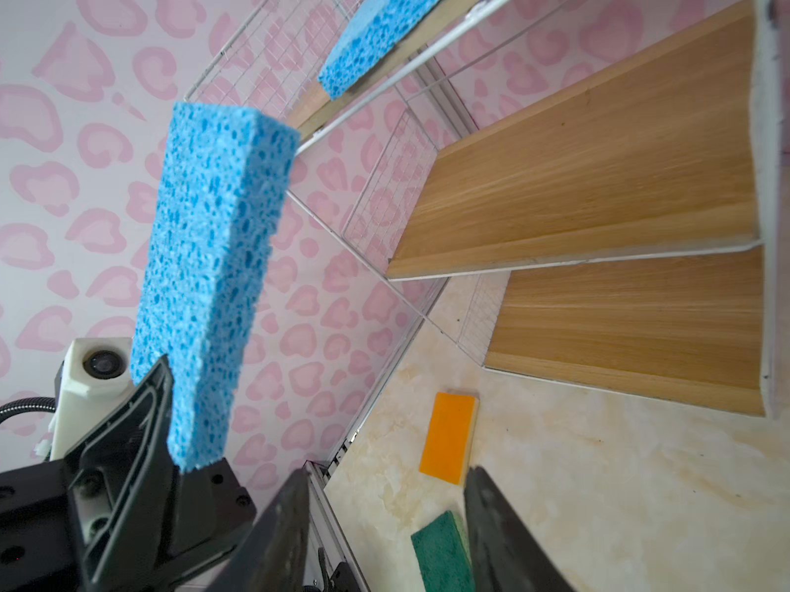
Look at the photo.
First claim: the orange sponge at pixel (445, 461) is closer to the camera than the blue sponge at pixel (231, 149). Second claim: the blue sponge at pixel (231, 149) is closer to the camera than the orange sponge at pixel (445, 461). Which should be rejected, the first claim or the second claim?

the first claim

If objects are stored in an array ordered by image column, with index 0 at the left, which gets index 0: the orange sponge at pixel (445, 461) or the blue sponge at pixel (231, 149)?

the blue sponge

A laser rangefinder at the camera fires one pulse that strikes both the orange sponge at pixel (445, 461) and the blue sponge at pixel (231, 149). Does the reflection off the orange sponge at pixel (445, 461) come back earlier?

no

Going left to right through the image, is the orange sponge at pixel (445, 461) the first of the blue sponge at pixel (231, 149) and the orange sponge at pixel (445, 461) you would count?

no

